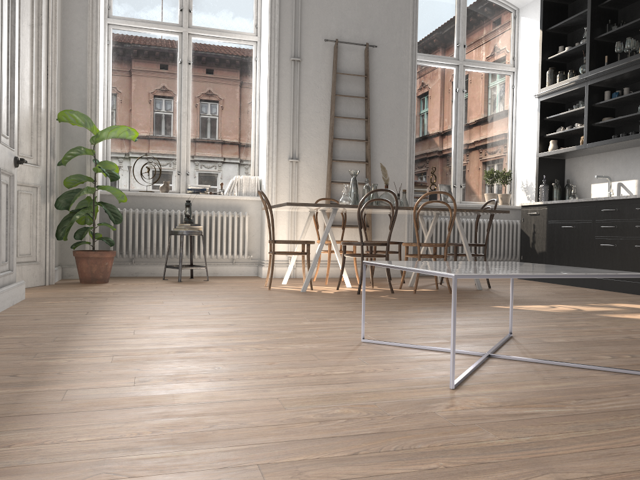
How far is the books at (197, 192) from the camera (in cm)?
644.6
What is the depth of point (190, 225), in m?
5.880
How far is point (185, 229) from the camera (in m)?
5.870
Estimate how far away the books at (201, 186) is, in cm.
645.7
